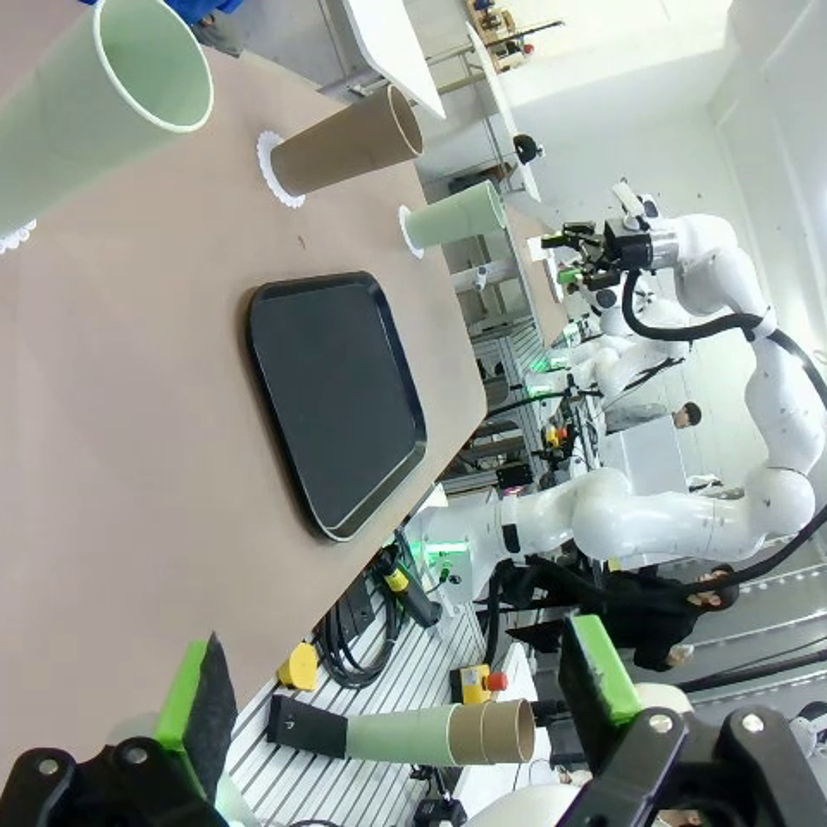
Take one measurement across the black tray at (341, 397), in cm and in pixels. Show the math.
Actual span ≈ 26.0 cm
Edges: (303, 280), (377, 506)
Span in the image = √((377 − 303)² + (506 − 280)²) = 238 px
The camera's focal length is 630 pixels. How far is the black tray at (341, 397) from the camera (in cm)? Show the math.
Distance from the camera = focal length × actual span / span in the image = 630 × 26.0 / 238 = 68.8 cm
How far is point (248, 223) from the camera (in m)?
0.590
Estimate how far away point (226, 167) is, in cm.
56.7
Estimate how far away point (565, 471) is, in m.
2.683
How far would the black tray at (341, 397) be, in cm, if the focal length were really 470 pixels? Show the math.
Distance from the camera = focal length × actual span / span in the image = 470 × 26.0 / 238 = 51.3 cm
